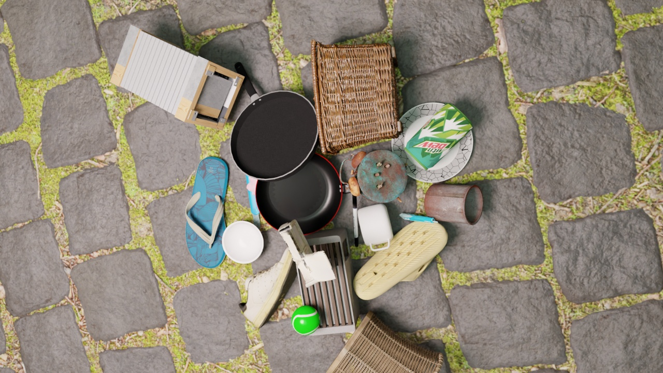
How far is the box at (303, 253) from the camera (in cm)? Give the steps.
Opposite edges: (292, 220), (322, 281)
Physical size across the line of sight ~ 14.7 cm
Apparent size = sqrt((322 - 292)**2 + (281 - 220)**2) = 68 px
Focal length ~ 480 px
Depth = focal length * physical size / apparent size = 480 * 14.7 / 68 = 103.8 cm
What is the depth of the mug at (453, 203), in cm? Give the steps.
Opposite edges: (424, 203), (483, 203)
Physical size across the line of sight ~ 13.7 cm
Apparent size = 483 - 424 = 59 px
Depth = focal length * physical size / apparent size = 480 * 13.7 / 59 = 111.5 cm
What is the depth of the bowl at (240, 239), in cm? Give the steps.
Opposite edges: (242, 220), (242, 264)
Physical size across the line of sight ~ 11.2 cm
Apparent size = 264 - 220 = 44 px
Depth = focal length * physical size / apparent size = 480 * 11.2 / 44 = 122.2 cm
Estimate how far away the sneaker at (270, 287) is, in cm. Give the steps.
Opposite edges: (288, 250), (245, 317)
Physical size across the line of sight ~ 20.4 cm
Apparent size = sqrt((288 - 245)**2 + (317 - 250)**2) = 80 px
Depth = focal length * physical size / apparent size = 480 * 20.4 / 80 = 122.4 cm
